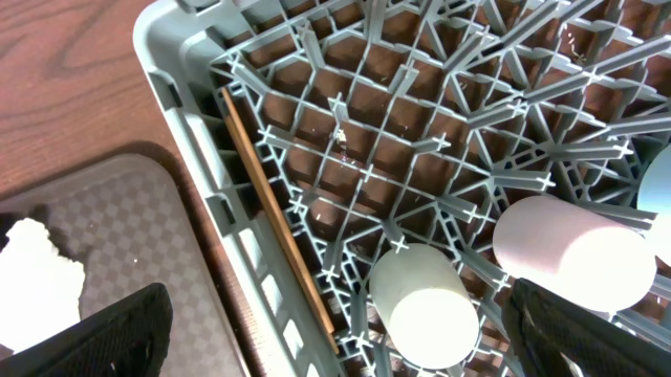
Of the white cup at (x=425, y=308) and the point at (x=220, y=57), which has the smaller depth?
the white cup at (x=425, y=308)
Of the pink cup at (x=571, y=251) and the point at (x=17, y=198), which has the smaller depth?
the pink cup at (x=571, y=251)
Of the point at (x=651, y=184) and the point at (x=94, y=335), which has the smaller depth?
the point at (x=94, y=335)
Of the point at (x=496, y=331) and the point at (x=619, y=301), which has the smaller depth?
the point at (x=619, y=301)
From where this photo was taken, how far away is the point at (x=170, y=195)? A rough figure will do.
around 33 cm
